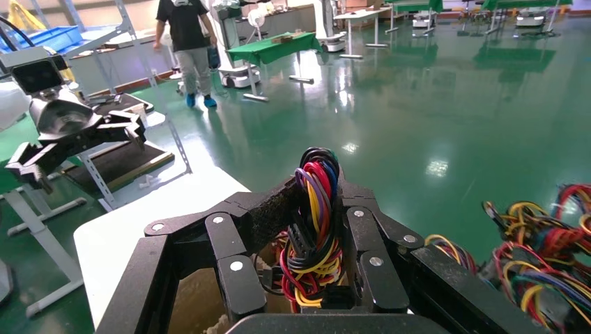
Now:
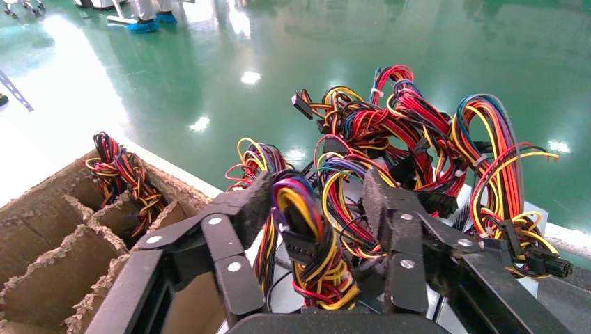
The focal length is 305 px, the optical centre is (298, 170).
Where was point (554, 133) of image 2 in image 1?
out of view
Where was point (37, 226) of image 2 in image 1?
hidden
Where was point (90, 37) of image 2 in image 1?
[226, 109]
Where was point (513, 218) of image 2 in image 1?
out of view
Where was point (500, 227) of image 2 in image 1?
out of view
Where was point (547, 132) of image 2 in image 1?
out of view
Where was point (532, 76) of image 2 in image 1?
out of view
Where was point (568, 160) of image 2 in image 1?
out of view
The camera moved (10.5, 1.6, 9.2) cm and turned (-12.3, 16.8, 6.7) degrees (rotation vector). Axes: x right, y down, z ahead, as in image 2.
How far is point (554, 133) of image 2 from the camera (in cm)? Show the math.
In image 1: out of view, so can't triangulate
Estimated depth ≈ 165.1 cm
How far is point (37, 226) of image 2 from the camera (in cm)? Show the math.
In image 1: hidden, so can't triangulate
Estimated depth ≈ 42.3 cm
